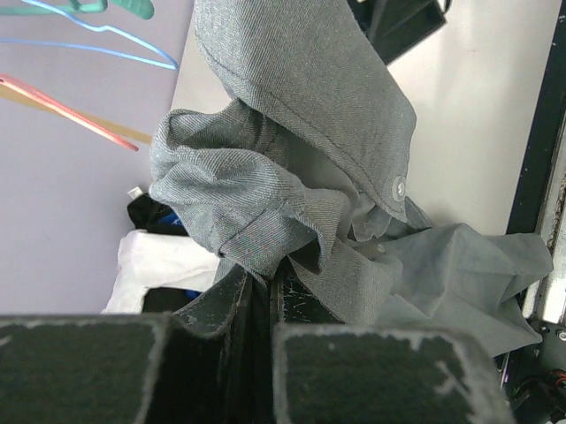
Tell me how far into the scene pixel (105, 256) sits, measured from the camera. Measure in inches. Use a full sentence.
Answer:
From the viewpoint of this photo, pixel (105, 256) is 29 inches away.
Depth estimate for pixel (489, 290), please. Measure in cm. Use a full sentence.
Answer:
Looking through the camera, pixel (489, 290) is about 45 centimetres away.
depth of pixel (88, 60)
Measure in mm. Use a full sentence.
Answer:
The estimated depth of pixel (88, 60) from the camera is 633 millimetres.
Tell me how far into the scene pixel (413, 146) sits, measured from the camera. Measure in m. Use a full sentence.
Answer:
Pixel (413, 146) is at a depth of 0.55 metres.
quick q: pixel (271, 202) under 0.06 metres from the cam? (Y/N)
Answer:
N
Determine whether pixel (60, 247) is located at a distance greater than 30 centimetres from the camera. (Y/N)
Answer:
Y
